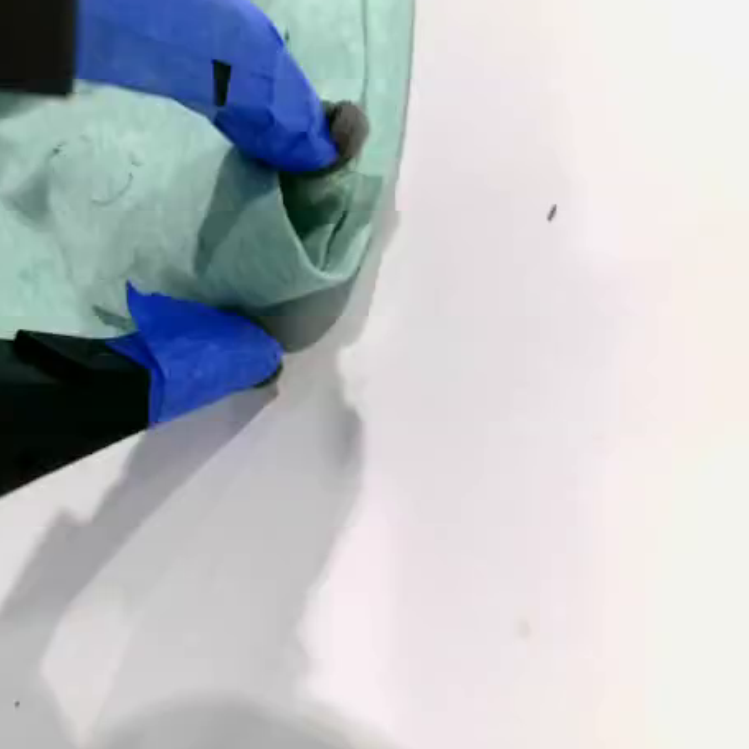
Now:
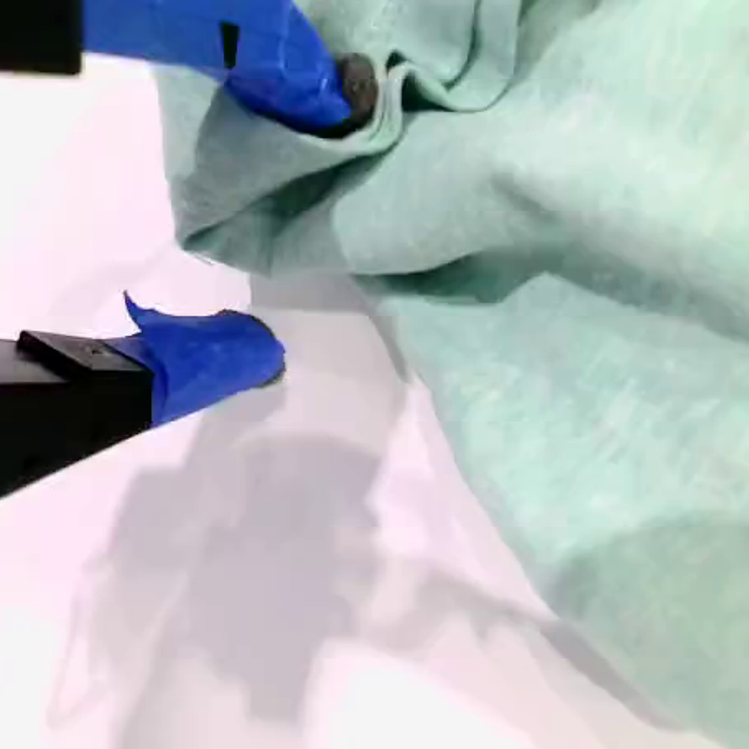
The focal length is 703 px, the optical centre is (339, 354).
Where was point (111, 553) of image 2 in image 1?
out of view
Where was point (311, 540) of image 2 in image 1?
out of view
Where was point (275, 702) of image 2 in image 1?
out of view
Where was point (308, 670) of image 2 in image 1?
out of view
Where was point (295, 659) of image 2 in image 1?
out of view
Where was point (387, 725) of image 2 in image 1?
out of view
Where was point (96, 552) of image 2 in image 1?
out of view
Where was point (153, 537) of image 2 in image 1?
out of view
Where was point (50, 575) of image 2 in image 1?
out of view
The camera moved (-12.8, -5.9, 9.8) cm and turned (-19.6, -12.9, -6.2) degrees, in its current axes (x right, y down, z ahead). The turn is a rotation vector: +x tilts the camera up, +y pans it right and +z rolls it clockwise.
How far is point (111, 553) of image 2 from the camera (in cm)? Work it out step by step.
Match in image 1: out of view, so can't triangulate
Depth by eye ≈ 19.8 cm
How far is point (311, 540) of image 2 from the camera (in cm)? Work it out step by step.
Match in image 1: out of view, so can't triangulate
Depth by eye ≈ 15.8 cm
